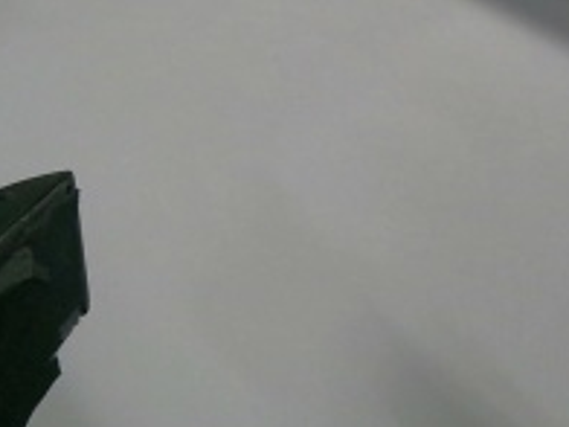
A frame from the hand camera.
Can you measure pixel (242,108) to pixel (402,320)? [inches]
About 3.7 inches.
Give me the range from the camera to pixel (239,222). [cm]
About 19.5 centimetres.
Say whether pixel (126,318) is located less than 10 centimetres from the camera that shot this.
Nope.
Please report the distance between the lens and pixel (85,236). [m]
About 0.202 metres.
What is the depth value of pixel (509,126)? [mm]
About 197 millimetres.
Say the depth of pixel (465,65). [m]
About 0.213 metres.
